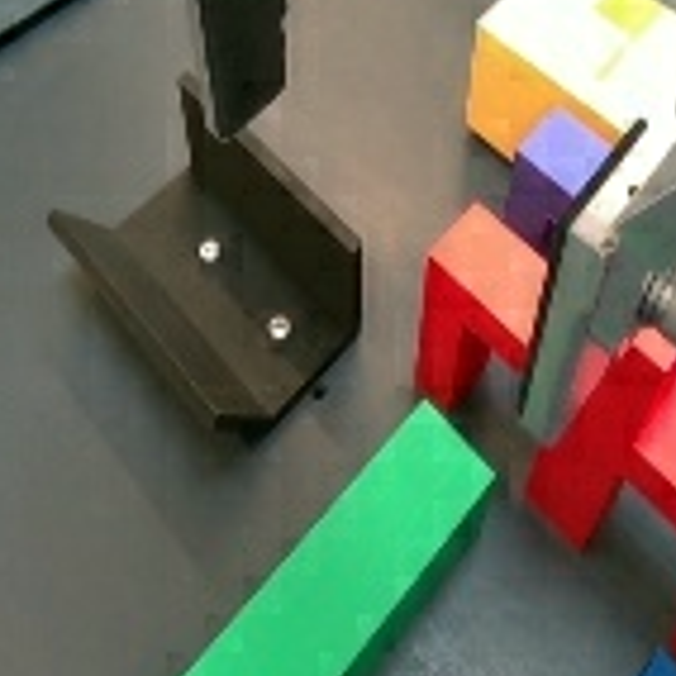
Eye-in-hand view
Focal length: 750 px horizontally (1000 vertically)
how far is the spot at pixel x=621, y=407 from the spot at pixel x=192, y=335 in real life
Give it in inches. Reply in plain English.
Approximately 7in.
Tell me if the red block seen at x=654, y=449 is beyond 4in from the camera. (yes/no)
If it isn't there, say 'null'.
Yes
